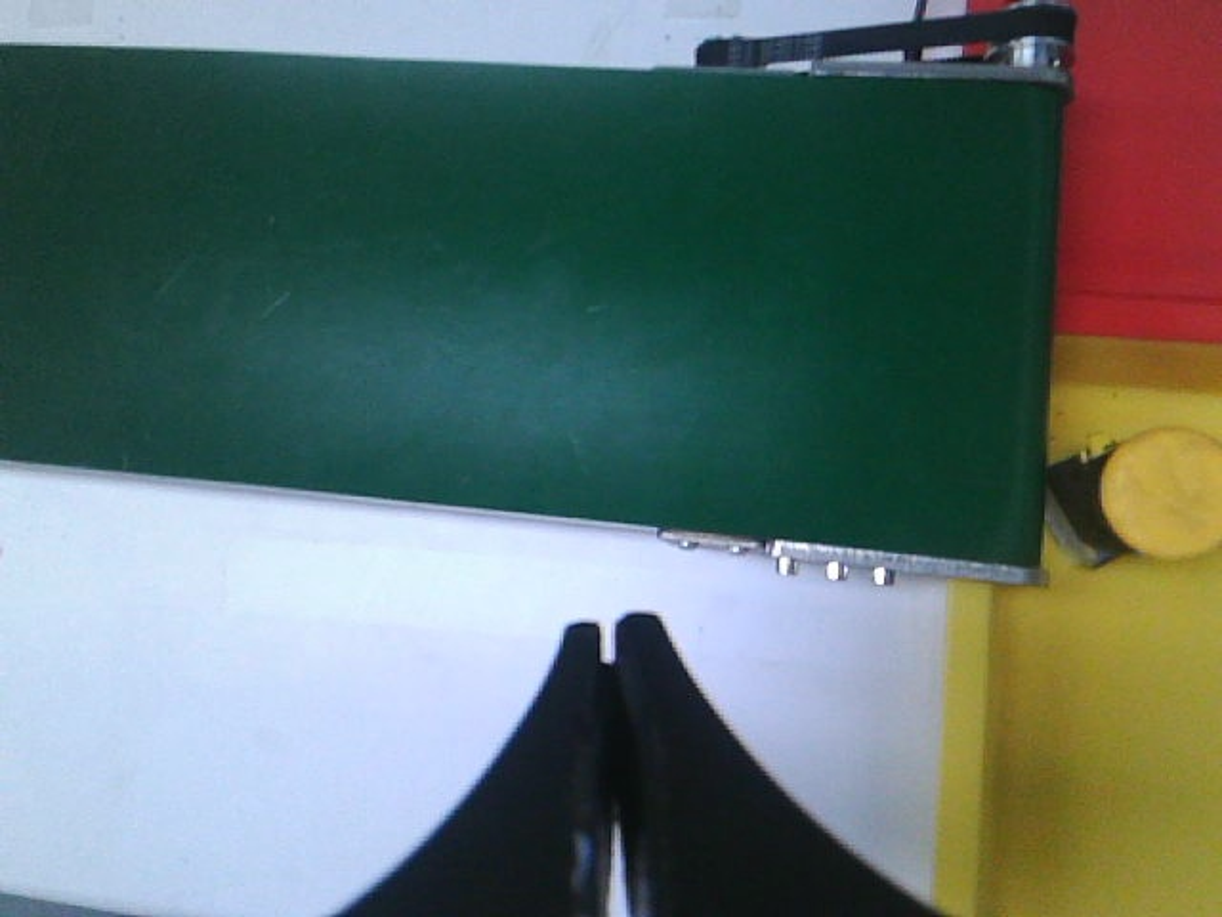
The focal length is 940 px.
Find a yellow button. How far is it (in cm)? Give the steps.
Location: (1165, 472)
Edge pixels: (1161, 428), (1161, 556)
Size in pixels = 556 - 428 = 128 px
True size ~ 3.5 cm
Depth = focal length * true size / size in pixels = 940 * 3.5 / 128 = 25.7 cm
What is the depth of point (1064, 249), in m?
0.347
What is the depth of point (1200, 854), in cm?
31.6
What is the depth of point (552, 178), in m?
0.302
